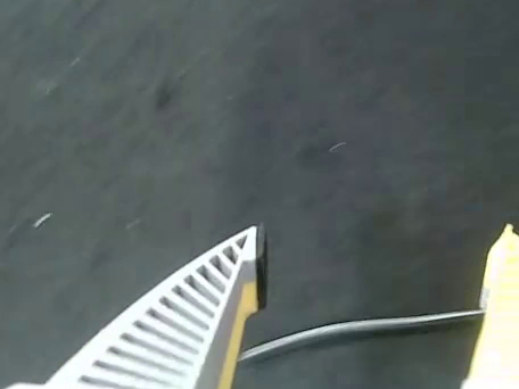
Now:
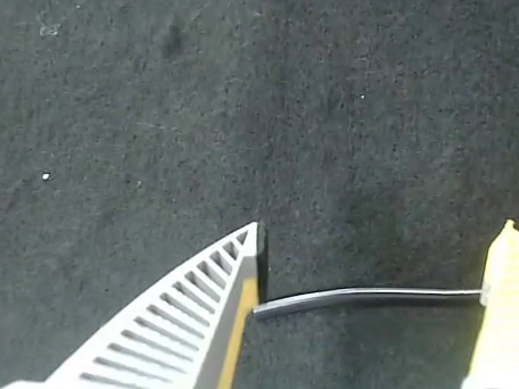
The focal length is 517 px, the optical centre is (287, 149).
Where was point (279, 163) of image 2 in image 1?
[274, 200]
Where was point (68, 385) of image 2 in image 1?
on the gripper
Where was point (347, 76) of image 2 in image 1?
[335, 120]
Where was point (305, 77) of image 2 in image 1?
[299, 122]
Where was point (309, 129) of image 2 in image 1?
[302, 168]
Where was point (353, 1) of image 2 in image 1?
[342, 55]
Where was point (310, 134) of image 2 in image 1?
[303, 174]
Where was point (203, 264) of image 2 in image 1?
on the gripper
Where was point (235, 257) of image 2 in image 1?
on the gripper
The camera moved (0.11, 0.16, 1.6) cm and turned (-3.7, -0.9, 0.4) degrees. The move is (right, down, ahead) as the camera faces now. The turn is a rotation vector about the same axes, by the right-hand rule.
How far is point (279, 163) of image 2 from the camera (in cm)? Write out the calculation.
Match in image 1: (274, 200)
Lens distortion: small
With the camera's turn undone = (274, 200) rotated by (3.7, 0.9, -0.4) degrees = (282, 167)
Parallax in y = 167 - 163 = 4 px, too small to triangulate
Depth: about 16.0 cm
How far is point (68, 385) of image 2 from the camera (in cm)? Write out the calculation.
Match in image 1: it moves with the camera, so can't triangulate
Depth: about 7.7 cm
